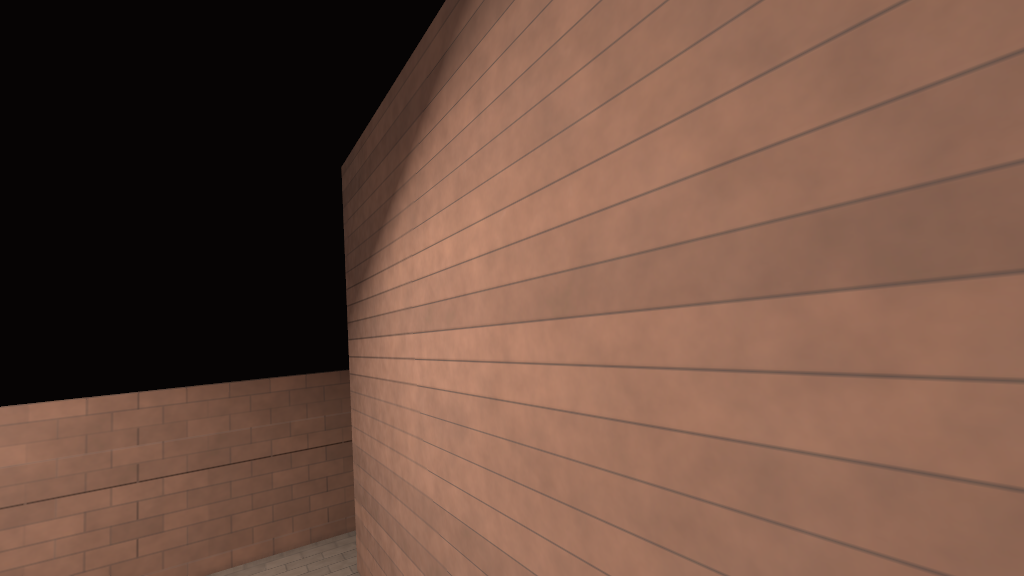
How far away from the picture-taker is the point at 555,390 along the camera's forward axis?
3.517 ft

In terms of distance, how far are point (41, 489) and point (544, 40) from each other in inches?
138.72

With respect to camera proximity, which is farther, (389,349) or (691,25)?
(389,349)

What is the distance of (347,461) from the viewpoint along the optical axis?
335.3 cm

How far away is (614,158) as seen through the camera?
0.902 meters

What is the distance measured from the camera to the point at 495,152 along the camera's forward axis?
1296 mm

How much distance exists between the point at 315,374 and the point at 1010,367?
11.573ft

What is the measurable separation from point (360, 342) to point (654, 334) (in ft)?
7.057

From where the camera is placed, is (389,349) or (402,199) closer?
(402,199)

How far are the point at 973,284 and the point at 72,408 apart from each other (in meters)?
3.796

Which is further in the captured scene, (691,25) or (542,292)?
(542,292)

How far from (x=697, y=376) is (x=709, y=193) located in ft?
1.011

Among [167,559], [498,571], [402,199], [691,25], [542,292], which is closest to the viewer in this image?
[691,25]

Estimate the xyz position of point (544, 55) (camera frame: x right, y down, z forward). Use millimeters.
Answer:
(81, -579, 1094)

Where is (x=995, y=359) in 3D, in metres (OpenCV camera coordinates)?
(0.505, 0.075, 0.459)

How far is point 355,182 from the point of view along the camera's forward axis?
2672 millimetres

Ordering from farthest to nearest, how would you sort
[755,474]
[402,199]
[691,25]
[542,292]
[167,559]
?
[167,559]
[402,199]
[542,292]
[691,25]
[755,474]

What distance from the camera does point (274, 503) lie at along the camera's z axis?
3065 mm

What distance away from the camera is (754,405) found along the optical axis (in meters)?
0.669

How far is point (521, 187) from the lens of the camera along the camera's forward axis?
1.185 m

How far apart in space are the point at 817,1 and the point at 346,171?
8.999 feet

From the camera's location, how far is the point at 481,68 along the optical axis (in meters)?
1.361

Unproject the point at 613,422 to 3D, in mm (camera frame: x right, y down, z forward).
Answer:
(211, 279, 912)
